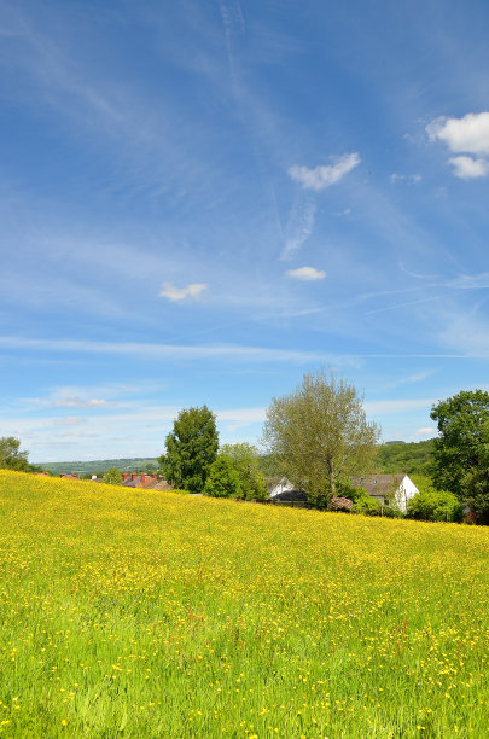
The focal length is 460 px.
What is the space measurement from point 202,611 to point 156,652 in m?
2.46

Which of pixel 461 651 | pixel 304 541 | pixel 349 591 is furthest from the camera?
pixel 304 541

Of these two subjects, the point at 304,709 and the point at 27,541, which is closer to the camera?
the point at 304,709

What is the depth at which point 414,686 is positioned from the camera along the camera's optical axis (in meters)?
6.24

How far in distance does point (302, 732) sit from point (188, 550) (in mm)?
11620

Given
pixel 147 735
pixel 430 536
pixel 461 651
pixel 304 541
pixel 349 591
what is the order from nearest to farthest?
1. pixel 147 735
2. pixel 461 651
3. pixel 349 591
4. pixel 304 541
5. pixel 430 536

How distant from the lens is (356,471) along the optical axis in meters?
50.8

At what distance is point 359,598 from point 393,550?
9.86 m

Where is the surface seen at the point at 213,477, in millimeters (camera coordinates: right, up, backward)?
(-4117, -14174, -60594)

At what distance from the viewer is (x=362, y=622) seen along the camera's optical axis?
9172mm

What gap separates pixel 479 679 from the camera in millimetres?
6637

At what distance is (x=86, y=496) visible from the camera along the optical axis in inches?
1308

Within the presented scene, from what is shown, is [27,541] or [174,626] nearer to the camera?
[174,626]

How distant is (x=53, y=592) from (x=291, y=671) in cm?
598

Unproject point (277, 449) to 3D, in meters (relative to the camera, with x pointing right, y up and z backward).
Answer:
(3.88, -9.55, -54.97)

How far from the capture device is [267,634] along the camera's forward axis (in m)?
8.02

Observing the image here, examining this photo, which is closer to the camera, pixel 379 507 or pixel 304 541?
pixel 304 541

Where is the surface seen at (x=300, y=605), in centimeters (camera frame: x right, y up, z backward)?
(120, -511, -1000)

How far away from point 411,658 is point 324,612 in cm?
243

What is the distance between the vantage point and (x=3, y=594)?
31.2ft

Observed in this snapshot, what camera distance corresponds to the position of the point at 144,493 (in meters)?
43.1

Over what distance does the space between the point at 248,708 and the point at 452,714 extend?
2.48 metres

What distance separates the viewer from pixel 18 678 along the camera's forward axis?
579 cm
